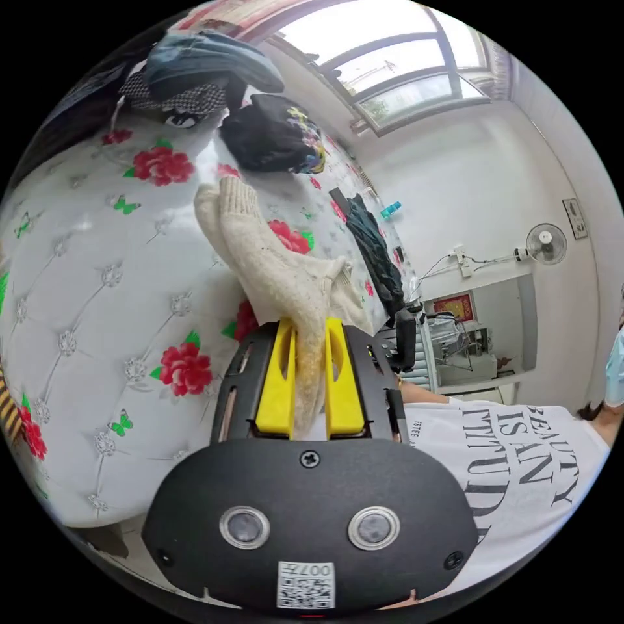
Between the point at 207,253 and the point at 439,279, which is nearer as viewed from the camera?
the point at 207,253

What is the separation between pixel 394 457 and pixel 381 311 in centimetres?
89.4

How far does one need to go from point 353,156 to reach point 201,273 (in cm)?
240.1

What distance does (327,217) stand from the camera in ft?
2.249

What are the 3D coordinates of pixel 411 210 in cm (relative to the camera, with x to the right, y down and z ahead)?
(102.0, -111.9, 155.8)

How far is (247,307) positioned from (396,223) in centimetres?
196.9

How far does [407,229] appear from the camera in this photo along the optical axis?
1.648 m

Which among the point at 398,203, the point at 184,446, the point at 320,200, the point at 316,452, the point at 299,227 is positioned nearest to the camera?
the point at 316,452

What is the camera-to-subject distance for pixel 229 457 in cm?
4.4

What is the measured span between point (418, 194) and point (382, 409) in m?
2.177

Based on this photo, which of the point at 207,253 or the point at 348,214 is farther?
the point at 348,214

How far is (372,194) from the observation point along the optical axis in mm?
1597

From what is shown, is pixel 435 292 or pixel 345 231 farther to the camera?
pixel 435 292

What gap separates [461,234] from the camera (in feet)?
4.334

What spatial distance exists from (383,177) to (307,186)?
1.618 metres

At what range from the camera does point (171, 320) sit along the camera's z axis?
0.226 meters

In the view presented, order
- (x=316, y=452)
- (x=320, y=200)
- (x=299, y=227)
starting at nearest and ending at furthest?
(x=316, y=452) → (x=299, y=227) → (x=320, y=200)

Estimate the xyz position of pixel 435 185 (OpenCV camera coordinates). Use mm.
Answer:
(1234, -1336, 1314)

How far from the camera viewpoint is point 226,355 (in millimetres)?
280

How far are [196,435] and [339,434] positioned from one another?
0.884ft

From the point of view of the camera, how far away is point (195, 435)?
20.7cm

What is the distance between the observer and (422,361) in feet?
6.014

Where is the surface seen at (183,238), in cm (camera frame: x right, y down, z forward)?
(-21.3, -12.9, 24.0)
